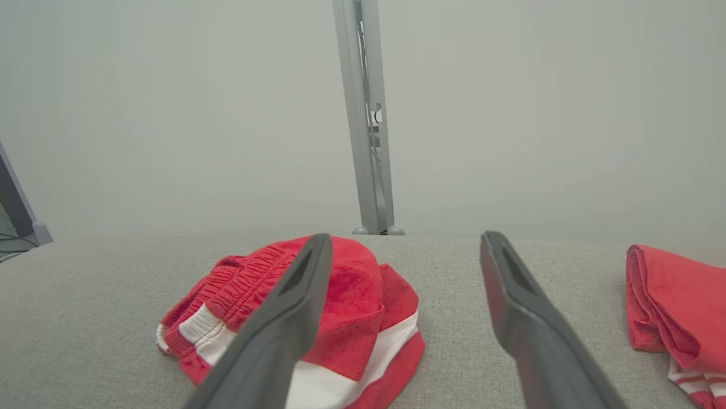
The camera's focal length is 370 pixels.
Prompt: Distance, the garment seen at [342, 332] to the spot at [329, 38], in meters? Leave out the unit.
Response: 0.596

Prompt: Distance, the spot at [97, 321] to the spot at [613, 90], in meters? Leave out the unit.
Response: 0.749

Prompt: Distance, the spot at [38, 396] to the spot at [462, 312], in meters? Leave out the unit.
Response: 0.331

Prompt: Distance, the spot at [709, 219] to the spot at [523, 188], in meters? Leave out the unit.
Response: 0.331

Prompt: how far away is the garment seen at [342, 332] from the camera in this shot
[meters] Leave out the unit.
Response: 0.207

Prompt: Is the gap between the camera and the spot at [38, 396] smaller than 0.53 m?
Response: yes

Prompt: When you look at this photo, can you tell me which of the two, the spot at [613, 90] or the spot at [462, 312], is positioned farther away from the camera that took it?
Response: spot at [613, 90]

